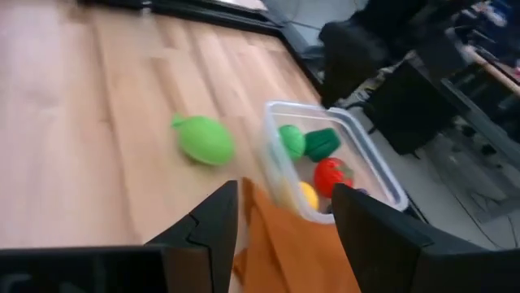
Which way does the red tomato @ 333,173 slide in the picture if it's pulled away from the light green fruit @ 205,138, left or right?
Right.

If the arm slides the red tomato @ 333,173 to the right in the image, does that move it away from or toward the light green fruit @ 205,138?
Away from.

